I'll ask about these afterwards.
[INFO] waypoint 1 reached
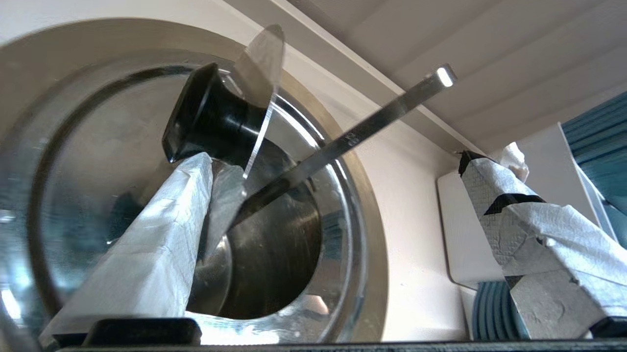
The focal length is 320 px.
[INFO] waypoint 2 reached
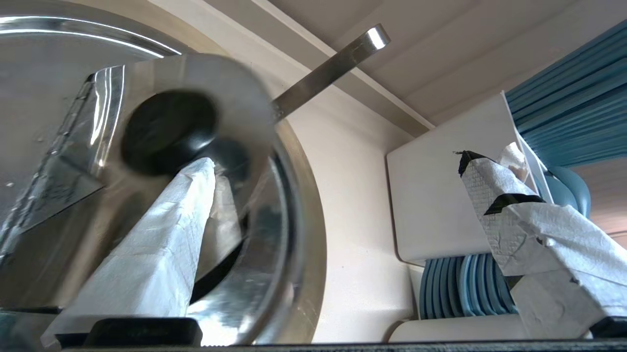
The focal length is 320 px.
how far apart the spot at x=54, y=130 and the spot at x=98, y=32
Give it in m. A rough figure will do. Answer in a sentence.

Measured point to point, the spot at x=54, y=130 and the spot at x=98, y=32 are 0.07 metres apart.

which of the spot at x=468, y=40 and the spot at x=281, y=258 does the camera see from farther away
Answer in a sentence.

Looking at the spot at x=468, y=40 and the spot at x=281, y=258, the one further back is the spot at x=468, y=40.

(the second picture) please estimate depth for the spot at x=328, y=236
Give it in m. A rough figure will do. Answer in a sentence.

The camera depth at the spot at x=328, y=236 is 0.27 metres.

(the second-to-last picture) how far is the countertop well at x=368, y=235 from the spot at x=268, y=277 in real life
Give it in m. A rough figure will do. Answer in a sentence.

The real-world distance between the spot at x=268, y=277 and the countertop well at x=368, y=235 is approximately 0.10 metres.

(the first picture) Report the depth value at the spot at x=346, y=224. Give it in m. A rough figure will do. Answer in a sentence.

Looking through the camera, the spot at x=346, y=224 is about 0.26 metres away.

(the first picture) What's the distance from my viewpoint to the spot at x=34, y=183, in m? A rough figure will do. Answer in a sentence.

The depth of the spot at x=34, y=183 is 0.14 metres.

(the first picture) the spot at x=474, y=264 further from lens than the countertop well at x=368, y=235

Yes.

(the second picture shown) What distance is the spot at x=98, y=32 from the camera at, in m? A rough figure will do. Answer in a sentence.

The z-distance from the camera to the spot at x=98, y=32 is 0.19 metres.

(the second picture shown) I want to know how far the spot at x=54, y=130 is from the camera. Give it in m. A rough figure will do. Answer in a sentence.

The spot at x=54, y=130 is at a depth of 0.15 metres.

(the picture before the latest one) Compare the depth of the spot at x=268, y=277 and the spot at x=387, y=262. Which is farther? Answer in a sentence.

Of the spot at x=268, y=277 and the spot at x=387, y=262, the camera is farther from the spot at x=387, y=262.

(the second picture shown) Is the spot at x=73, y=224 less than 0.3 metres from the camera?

Yes.

